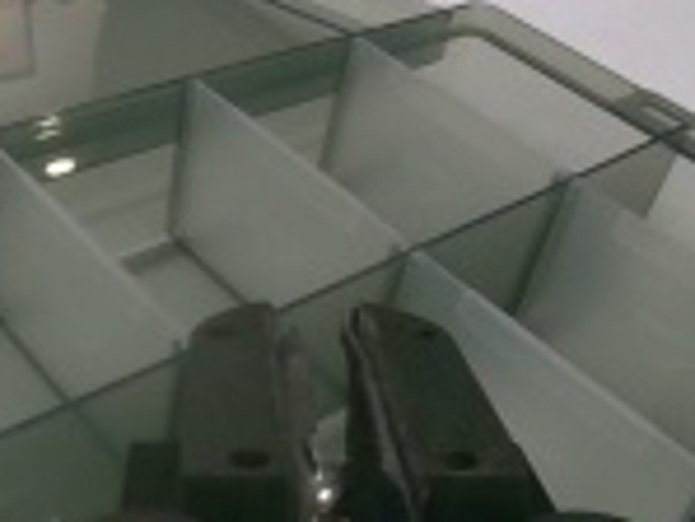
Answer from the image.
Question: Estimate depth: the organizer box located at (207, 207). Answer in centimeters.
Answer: Around 21.6 cm

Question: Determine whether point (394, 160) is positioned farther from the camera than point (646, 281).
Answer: Yes

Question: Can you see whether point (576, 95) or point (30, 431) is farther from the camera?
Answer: Point (576, 95)

